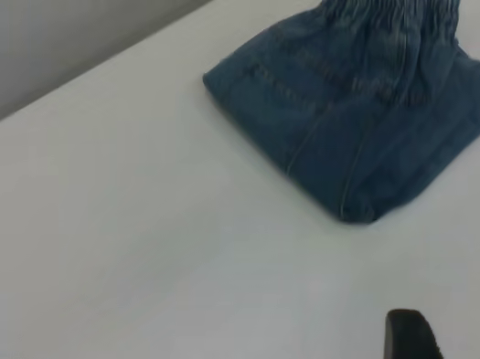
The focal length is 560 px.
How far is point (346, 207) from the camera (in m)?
0.60
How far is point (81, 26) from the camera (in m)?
0.71
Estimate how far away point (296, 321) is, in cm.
56.8
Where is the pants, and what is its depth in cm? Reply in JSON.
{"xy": [357, 119], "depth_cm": 62.3}
